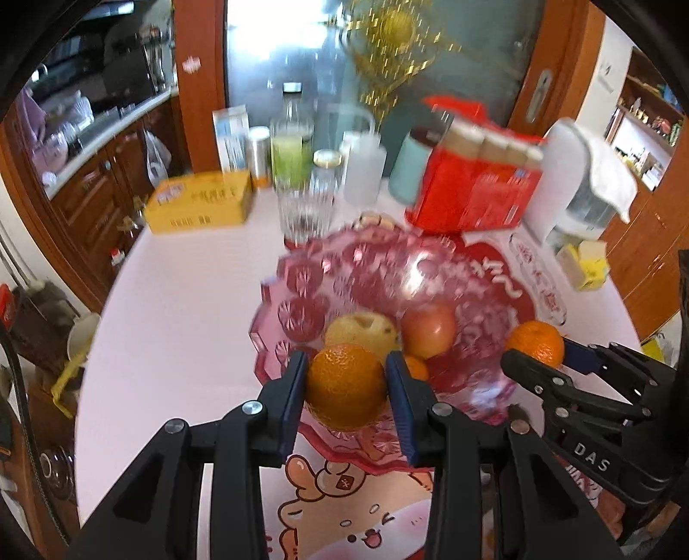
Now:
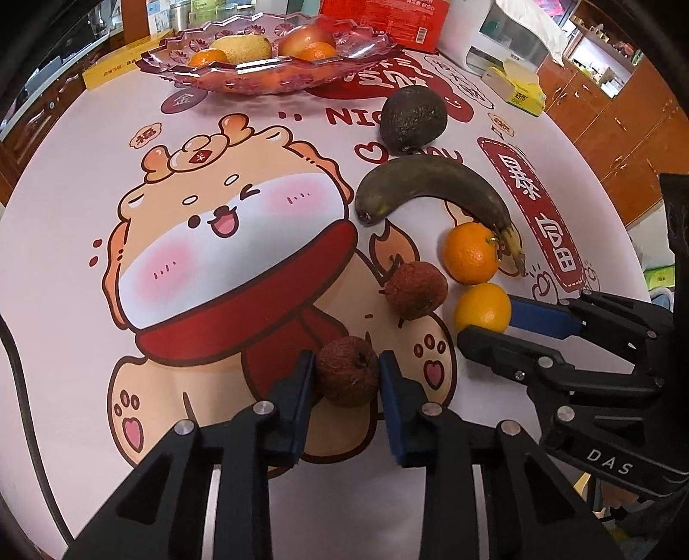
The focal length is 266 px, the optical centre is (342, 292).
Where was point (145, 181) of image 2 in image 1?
[298, 497]
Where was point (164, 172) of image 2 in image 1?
[315, 493]
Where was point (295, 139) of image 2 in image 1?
hidden
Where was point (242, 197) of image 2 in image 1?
[383, 523]
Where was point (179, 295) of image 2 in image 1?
out of view
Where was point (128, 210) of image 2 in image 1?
[291, 521]
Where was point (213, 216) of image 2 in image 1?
[365, 535]
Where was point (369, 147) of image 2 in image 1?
hidden
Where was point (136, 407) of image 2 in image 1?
out of view
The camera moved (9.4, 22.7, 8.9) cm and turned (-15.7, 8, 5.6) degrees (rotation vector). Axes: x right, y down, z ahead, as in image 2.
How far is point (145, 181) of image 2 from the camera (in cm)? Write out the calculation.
Same point in image 1: (298, 497)
Lens distortion: too large to triangulate
Depth by eye ≈ 14.8 cm
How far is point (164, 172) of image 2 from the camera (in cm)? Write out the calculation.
Same point in image 1: (315, 493)
Lens distortion: too large to triangulate
Depth by eye ≈ 15.3 cm
